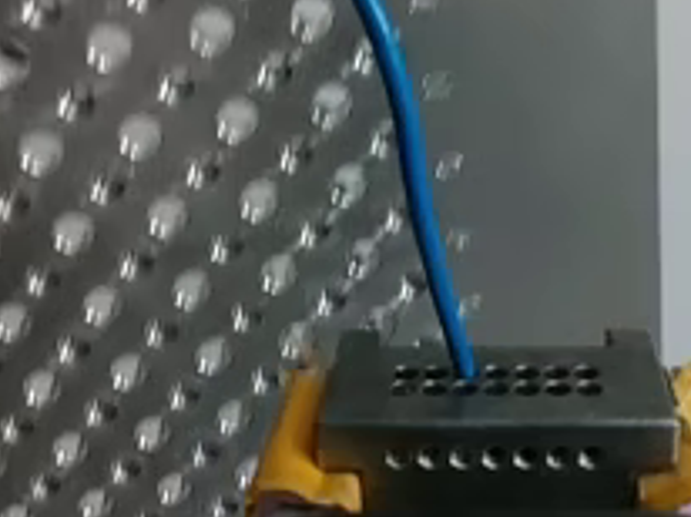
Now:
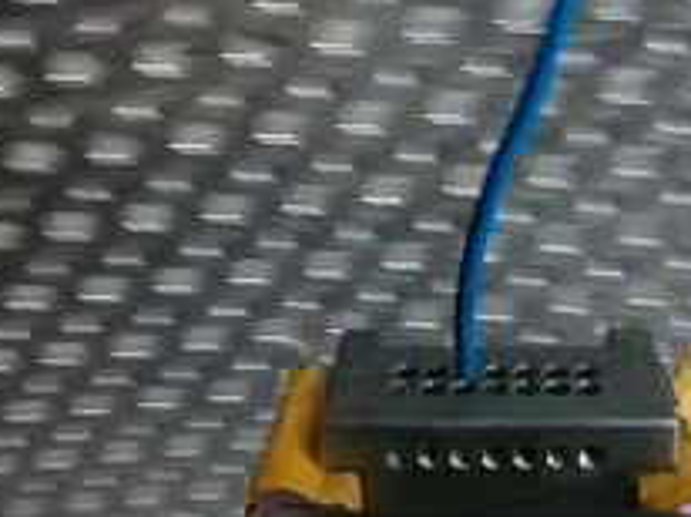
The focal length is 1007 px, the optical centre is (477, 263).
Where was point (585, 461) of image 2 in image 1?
moved
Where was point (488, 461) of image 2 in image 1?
moved
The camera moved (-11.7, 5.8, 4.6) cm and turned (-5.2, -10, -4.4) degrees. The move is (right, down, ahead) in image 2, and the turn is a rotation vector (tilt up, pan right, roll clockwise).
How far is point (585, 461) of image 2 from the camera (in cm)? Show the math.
In image 1: it moved, so can't triangulate
Depth by eye ~ 11.5 cm
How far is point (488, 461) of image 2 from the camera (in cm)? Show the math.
In image 1: it moved, so can't triangulate
Depth by eye ~ 11.5 cm
